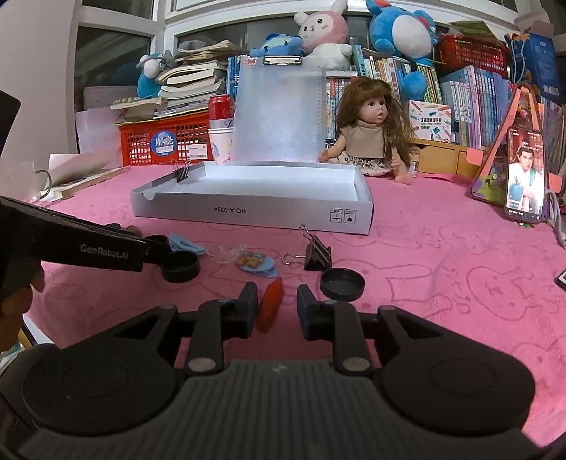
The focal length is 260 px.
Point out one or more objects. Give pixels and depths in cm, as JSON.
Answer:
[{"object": "binder clip", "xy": [316, 257], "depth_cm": 20.7}, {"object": "black cap", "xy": [342, 280], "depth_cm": 19.3}]

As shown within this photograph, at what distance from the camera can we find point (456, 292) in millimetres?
172

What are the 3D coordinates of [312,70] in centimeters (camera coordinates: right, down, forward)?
(8.1, -39.1, 58.1)

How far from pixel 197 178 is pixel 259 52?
43.0cm

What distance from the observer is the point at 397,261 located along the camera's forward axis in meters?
0.222

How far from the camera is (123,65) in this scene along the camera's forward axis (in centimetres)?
69.5

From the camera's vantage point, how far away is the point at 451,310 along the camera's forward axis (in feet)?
0.506

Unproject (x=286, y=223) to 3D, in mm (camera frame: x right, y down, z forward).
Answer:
(7, -2, 280)

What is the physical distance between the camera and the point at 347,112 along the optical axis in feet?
1.715

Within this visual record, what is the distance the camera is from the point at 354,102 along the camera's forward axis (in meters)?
0.494

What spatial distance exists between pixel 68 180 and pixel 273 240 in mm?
622

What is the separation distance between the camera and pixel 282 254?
23.5 centimetres

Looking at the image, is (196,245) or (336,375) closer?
(336,375)

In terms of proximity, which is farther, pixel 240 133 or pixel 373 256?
pixel 240 133

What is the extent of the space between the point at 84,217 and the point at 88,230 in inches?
11.46

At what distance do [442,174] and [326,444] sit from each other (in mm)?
671

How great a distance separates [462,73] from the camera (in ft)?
1.585

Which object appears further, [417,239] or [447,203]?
[447,203]
